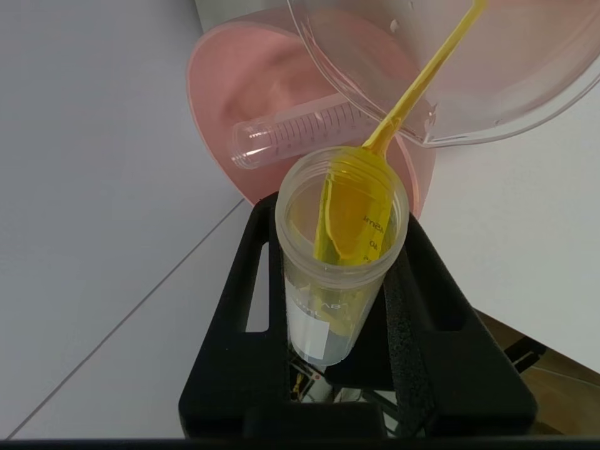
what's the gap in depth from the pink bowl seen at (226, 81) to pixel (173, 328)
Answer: 0.194 metres.
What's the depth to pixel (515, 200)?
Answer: 0.243 metres.
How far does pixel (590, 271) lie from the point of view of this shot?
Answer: 0.247 metres.
